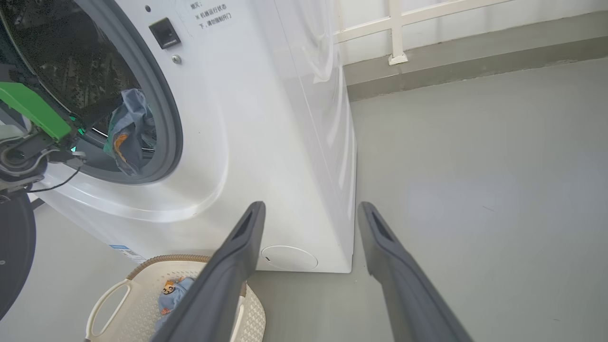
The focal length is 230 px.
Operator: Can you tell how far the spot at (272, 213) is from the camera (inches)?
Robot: approx. 12.5 in
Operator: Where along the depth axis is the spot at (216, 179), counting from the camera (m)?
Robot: approx. 0.302 m
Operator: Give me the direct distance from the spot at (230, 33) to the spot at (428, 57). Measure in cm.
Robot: approx. 91.3 cm
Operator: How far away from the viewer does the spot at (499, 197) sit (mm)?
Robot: approx. 449 mm
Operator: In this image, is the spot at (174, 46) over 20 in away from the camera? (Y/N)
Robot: N
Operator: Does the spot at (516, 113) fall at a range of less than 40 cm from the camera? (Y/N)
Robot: N
